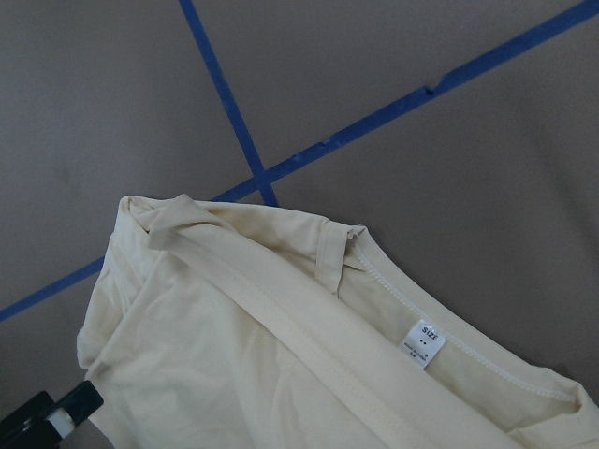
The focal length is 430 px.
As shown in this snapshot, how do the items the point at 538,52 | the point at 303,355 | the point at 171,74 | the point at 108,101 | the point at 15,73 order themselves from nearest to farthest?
the point at 538,52 < the point at 303,355 < the point at 171,74 < the point at 108,101 < the point at 15,73

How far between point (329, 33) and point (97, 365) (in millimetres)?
310

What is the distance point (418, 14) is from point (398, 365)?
0.217 metres

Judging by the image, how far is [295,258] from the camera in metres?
0.298

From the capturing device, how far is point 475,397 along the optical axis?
26.1 centimetres

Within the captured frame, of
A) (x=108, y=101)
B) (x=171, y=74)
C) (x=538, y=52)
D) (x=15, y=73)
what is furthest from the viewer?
(x=15, y=73)

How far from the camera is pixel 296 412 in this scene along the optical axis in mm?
303

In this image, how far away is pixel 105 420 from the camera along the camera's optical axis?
14.53 inches

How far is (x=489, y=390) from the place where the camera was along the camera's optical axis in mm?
258

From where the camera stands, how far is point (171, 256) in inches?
13.00

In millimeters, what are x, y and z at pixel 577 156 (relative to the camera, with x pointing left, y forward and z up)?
(-152, 237, 37)

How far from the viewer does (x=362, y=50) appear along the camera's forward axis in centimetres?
27.8

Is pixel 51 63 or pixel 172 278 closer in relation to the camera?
pixel 172 278

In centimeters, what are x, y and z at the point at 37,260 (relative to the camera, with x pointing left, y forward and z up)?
(24.7, 40.7, -3.5)

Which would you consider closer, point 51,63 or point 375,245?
point 375,245

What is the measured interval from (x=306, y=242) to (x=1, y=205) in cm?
32.6

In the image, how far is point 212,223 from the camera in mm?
295

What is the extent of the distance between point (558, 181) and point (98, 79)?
1.154ft

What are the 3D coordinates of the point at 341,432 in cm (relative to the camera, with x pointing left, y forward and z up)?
(-2.7, 29.1, -14.1)

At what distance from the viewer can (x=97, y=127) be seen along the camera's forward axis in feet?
1.208

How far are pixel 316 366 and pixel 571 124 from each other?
0.212 meters

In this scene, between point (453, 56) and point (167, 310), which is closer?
point (453, 56)

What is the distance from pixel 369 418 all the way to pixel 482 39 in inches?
9.60
